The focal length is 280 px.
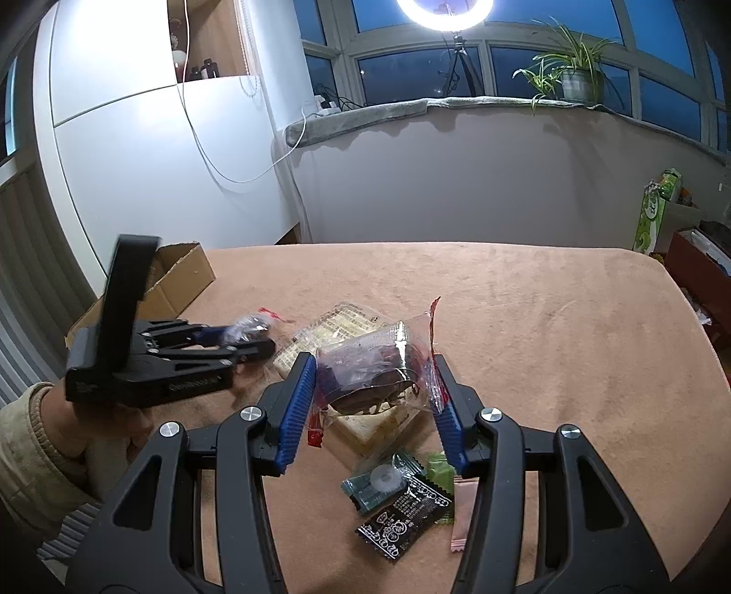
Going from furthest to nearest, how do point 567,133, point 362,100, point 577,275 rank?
point 362,100
point 567,133
point 577,275

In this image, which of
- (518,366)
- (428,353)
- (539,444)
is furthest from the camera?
(518,366)

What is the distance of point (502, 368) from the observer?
0.190m

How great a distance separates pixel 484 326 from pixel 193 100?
71.7cm

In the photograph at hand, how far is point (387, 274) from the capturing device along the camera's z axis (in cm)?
32.2

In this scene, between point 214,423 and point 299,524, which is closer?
point 299,524

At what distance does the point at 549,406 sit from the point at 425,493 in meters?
0.104

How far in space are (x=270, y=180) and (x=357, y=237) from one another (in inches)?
12.85

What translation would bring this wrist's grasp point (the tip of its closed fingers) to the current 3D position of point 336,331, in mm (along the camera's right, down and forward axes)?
(-23, -5, 77)

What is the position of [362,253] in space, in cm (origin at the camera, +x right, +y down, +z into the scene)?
(-0.4, -4.7, 37.0)

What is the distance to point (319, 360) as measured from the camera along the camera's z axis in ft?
0.372

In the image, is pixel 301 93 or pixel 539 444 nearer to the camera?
pixel 539 444

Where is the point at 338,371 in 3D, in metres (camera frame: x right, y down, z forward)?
(-0.011, 0.032, 0.106)

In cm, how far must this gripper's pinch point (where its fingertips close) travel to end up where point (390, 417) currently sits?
4.3

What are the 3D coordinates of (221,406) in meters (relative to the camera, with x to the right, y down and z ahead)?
(-0.124, 0.101, 0.203)

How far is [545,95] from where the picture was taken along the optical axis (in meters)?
0.434

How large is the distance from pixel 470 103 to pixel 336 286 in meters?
0.580

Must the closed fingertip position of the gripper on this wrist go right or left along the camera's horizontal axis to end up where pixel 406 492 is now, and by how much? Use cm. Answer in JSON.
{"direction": "right", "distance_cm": 2.1}

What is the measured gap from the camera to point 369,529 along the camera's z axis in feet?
0.363

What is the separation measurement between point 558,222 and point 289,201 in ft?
2.684

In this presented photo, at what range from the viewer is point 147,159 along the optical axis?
15.05 inches

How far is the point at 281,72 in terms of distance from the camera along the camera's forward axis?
2.298ft

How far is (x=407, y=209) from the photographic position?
2.517 feet

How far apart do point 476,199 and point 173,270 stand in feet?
2.302

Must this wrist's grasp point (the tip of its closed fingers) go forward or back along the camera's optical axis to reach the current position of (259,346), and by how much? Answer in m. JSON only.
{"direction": "forward", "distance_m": 0.093}

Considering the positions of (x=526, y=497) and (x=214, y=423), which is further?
(x=214, y=423)

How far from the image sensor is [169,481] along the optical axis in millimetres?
43
